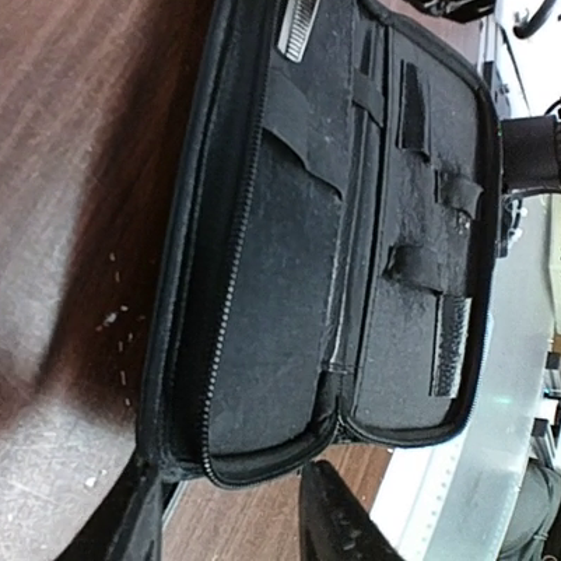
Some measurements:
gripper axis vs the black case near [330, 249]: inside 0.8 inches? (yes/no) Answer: no
